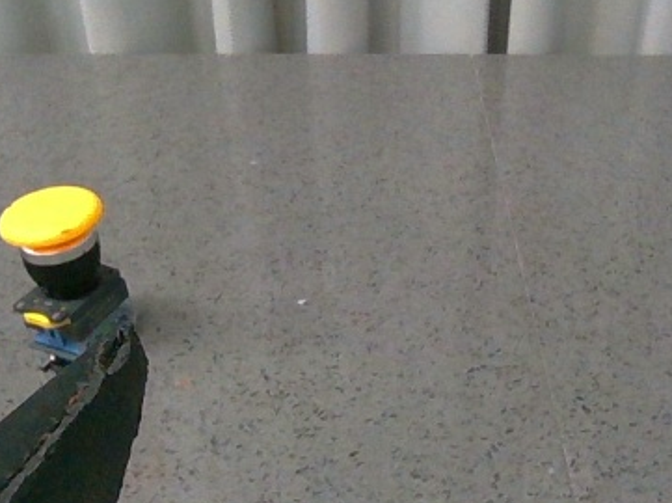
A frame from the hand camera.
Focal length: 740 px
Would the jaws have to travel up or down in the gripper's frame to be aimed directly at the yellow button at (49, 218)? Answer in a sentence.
Shift down.

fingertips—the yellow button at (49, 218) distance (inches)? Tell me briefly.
Looks like 9.0 inches.

